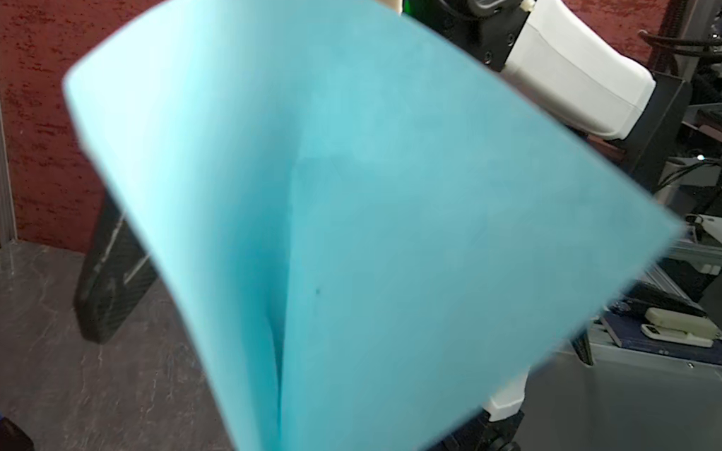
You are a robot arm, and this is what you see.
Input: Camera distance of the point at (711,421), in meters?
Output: About 0.814m.
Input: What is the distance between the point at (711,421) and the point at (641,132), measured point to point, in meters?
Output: About 0.586m.
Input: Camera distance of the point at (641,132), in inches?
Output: About 15.9in.
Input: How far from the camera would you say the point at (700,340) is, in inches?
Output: About 37.1in.
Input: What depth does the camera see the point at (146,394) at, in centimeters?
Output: About 62.3cm.
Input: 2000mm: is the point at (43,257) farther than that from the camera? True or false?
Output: False.
